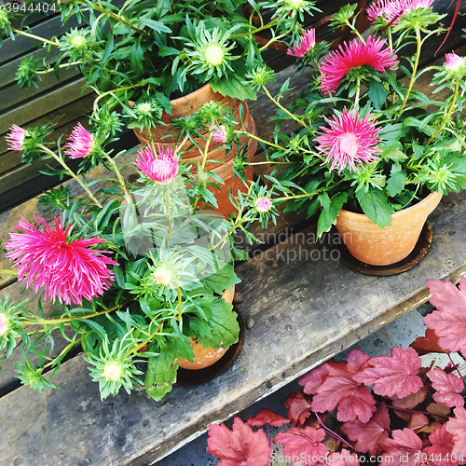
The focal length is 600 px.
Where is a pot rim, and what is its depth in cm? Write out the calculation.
Position in the image: (396, 212)
Endpoints: (338, 215), (441, 197)
Apparent span = sqrt((441 - 338)^2 + (215 - 197)^2) = 105 px
Actual span: about 13.7 cm
Distance from the camera = focal length * actual span / apparent span = 600 * 13.7 / 105 = 78.3 cm
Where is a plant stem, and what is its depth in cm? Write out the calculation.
Position in the image: (413, 73)
Endpoints: (396, 120), (418, 28)
Apparent span = sqrt((418 - 396)^2 + (120 - 28)^2) = 95 px
Actual span: about 11.3 cm
Distance from the camera = focal length * actual span / apparent span = 600 * 11.3 / 95 = 71.4 cm
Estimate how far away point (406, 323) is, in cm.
109.7
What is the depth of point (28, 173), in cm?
124.3
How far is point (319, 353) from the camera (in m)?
0.865
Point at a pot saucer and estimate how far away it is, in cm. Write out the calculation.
Position in the image: (395, 267)
Endpoints: (349, 267), (430, 246)
Apparent span = sqrt((430 - 349)^2 + (267 - 246)^2) = 84 px
Actual span: about 12.7 cm
Distance from the camera = focal length * actual span / apparent span = 600 * 12.7 / 84 = 90.7 cm
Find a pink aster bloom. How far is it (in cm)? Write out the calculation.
Position in the image: (59, 262)
Endpoints: (9, 235), (109, 286)
Apparent span = sqrt((109 - 9)^2 + (286 - 235)^2) = 112 px
Actual span: about 11.8 cm
Distance from the camera = focal length * actual span / apparent span = 600 * 11.8 / 112 = 63.2 cm
